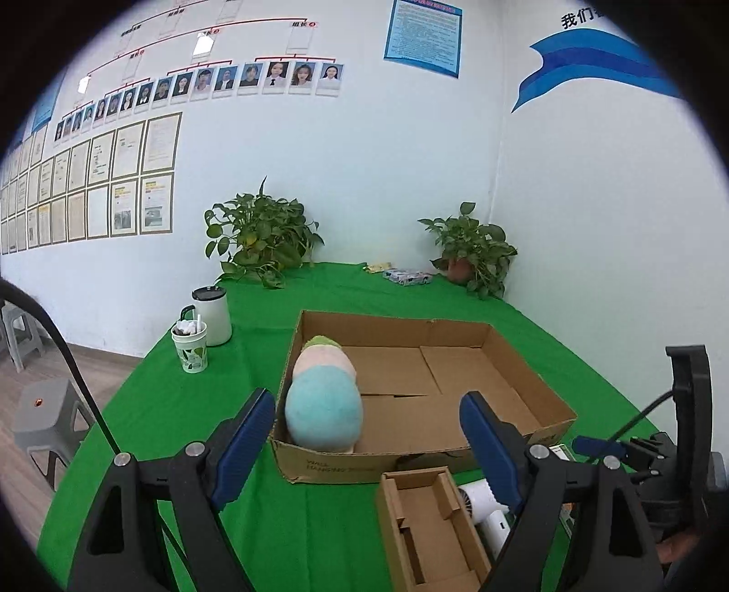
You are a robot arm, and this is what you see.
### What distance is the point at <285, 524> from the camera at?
8.9 in.

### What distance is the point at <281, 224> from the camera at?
38.8 in.

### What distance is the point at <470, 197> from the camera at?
49.3 in.

